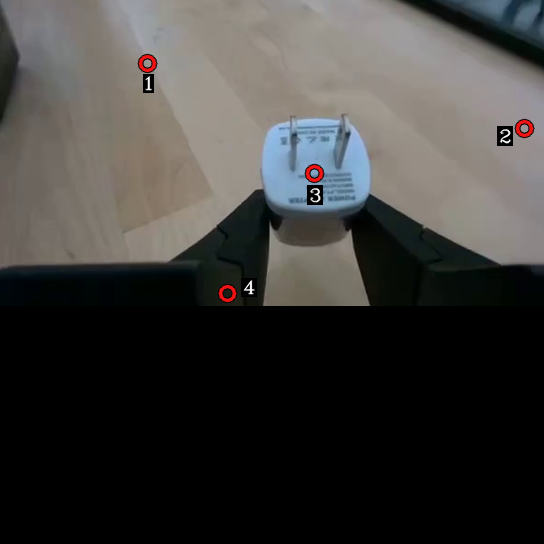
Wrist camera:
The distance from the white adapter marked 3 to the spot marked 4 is 4.3 centimetres.
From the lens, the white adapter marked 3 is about 8.5 centimetres away.
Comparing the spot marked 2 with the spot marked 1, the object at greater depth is the spot marked 1.
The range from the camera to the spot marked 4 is 5.1 centimetres.
